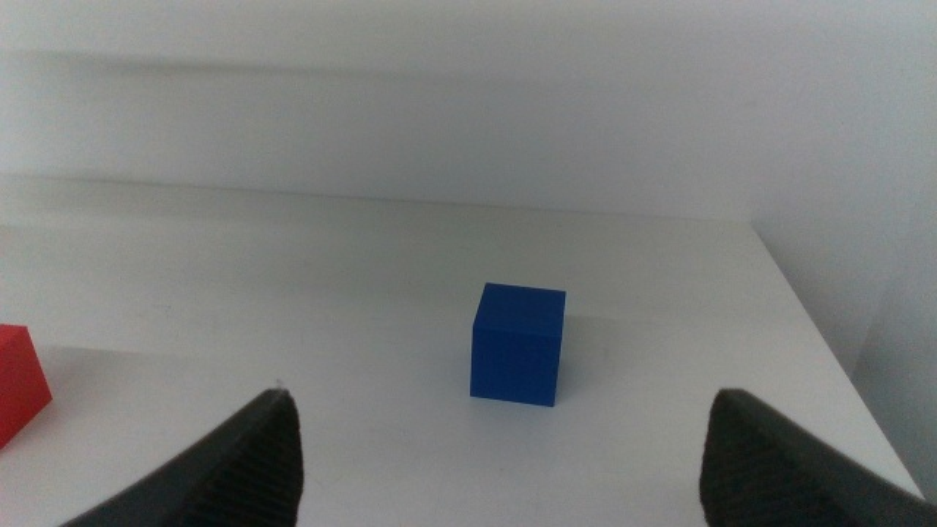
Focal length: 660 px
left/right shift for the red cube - left by 24 centimeters
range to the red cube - 35 centimeters
